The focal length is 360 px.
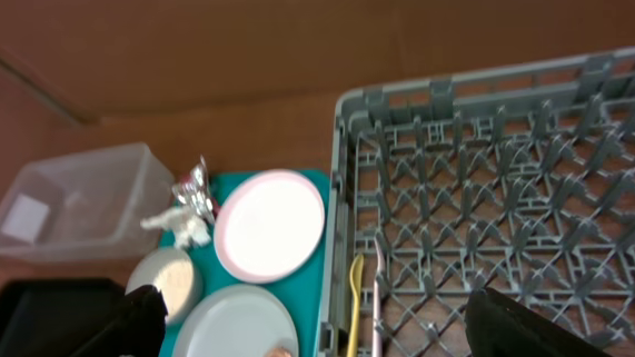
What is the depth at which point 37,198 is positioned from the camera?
73.0cm

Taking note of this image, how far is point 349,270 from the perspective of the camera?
46.6 cm

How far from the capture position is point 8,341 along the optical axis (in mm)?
630

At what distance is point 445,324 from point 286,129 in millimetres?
428

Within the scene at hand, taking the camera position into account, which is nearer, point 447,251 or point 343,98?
point 447,251

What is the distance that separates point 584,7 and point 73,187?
3.191 ft

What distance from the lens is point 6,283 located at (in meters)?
0.66

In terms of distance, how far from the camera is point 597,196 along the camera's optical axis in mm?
444

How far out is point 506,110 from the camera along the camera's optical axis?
0.52 metres

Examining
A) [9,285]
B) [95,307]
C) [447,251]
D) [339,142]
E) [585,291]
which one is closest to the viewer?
[585,291]

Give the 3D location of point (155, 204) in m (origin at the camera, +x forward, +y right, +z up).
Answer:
(0.635, -0.287, -0.045)

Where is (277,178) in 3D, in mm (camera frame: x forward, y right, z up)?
(606, -67, 0)

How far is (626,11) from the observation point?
49.6 centimetres

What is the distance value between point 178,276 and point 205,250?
56mm

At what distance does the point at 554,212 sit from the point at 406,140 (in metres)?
0.22

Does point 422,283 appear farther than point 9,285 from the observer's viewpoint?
No

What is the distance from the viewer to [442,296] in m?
0.45

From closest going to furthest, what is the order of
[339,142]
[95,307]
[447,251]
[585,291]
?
[585,291] < [447,251] < [339,142] < [95,307]

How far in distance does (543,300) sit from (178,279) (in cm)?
50.1

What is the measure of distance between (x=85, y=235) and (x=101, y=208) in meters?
0.06

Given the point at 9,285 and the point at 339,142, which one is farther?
the point at 9,285

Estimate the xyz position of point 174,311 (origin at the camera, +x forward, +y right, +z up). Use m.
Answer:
(0.543, -0.216, -0.201)

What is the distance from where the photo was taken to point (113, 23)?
64.3 cm
